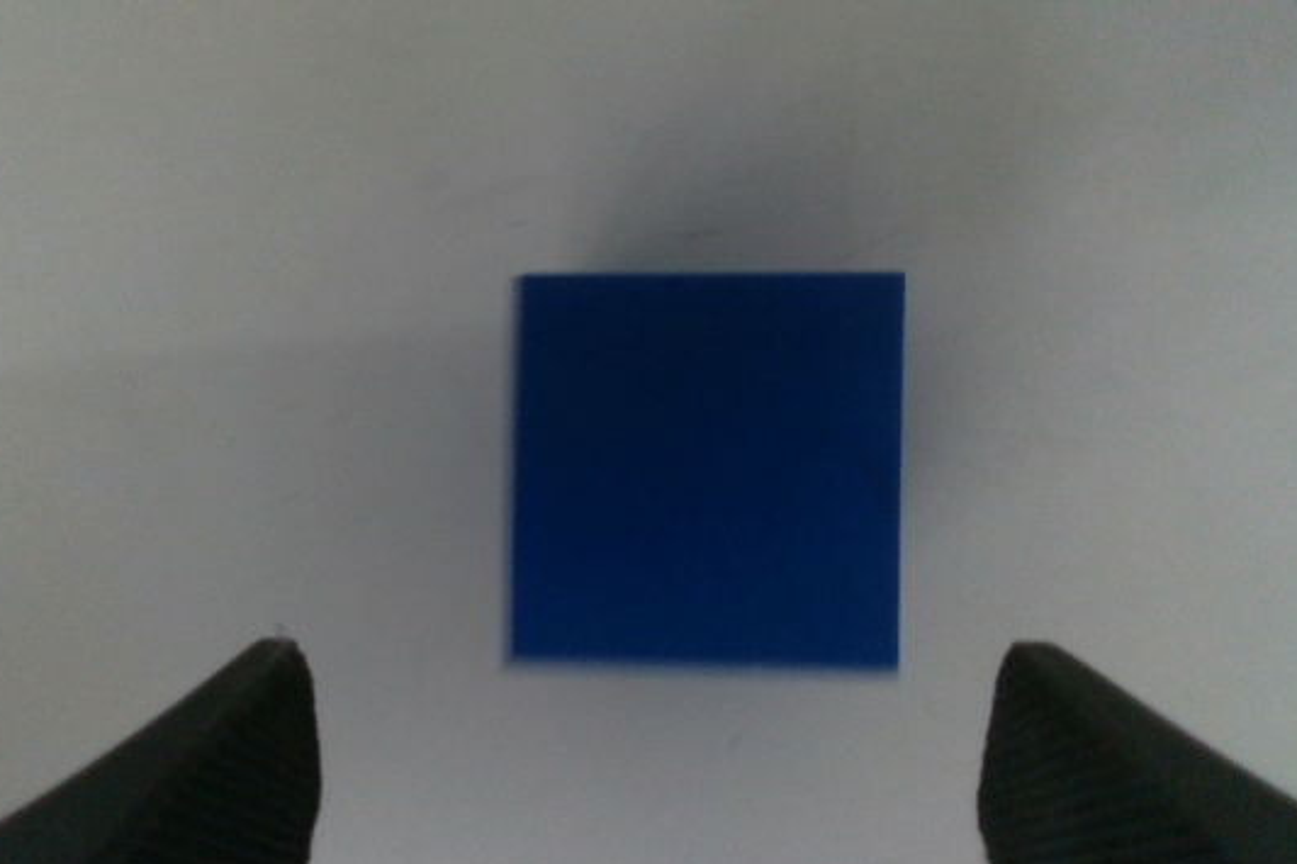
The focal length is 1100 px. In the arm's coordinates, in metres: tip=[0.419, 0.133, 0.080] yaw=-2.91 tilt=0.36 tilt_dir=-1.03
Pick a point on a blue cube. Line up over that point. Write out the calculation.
Blue cube: pixel (709, 436)
Spot straight below the gripper: (662, 665)
Offset right in the picture: about 0.006 m
Offset up in the picture: about 0.030 m
Picture right, in the arm's axes = (cos(yaw), sin(yaw)) = (cos(-2.91), sin(-2.91)) = (-0.973, -0.230)
Picture up, in the arm's axes = (-sin(yaw), cos(yaw)) = (0.230, -0.973)
Move = offset right * picture right + offset up * picture up = 0.006 * (-0.973, -0.230) + 0.030 * (0.230, -0.973) = (0.001, -0.031) m
Target = tip + move = (0.419, 0.133) + (0.001, -0.031) = (0.420, 0.102) m
Length of the move = sqrt(0.001^2 + (-0.031)^2) = 0.031 m
Lined up to begin with (within 0.02 m)? 0.031 >= 0.02, so no
